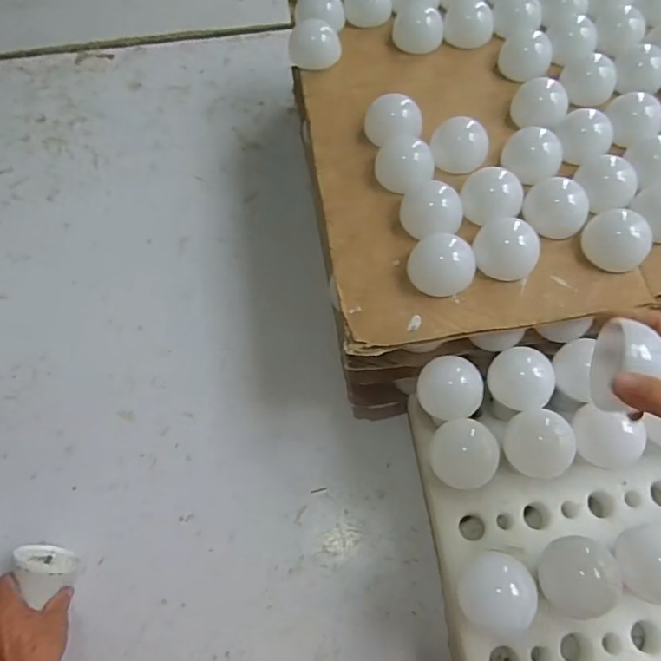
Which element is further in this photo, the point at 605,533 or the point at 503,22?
the point at 503,22

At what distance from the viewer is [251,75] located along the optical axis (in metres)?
0.956

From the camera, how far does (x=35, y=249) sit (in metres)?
0.792

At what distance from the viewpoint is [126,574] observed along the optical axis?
1.927ft

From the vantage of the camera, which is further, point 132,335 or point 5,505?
point 132,335

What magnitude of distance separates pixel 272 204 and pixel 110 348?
320 mm

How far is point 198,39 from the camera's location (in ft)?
3.331

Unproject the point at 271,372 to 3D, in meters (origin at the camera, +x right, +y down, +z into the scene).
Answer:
(-0.076, 0.056, 0.675)

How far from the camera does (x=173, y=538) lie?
0.601 metres

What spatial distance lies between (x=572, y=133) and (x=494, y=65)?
15.7 centimetres

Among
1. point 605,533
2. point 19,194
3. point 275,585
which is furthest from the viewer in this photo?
point 19,194

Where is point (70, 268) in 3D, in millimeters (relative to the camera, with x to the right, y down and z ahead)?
(-379, -90, 775)

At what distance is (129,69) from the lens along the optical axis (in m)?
0.976

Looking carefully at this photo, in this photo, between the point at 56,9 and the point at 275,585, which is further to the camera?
the point at 56,9

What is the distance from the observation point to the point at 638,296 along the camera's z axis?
50.2cm

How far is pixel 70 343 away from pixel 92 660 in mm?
387

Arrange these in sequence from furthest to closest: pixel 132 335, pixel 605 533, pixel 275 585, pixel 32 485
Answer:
1. pixel 132 335
2. pixel 32 485
3. pixel 275 585
4. pixel 605 533

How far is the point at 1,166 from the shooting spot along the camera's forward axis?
867 mm

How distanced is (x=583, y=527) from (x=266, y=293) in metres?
0.484

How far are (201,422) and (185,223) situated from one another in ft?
1.069

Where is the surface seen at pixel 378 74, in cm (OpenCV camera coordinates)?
(6.2, -32.6, 65.1)

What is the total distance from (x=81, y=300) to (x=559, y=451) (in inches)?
25.82

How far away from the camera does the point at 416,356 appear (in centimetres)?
54.1
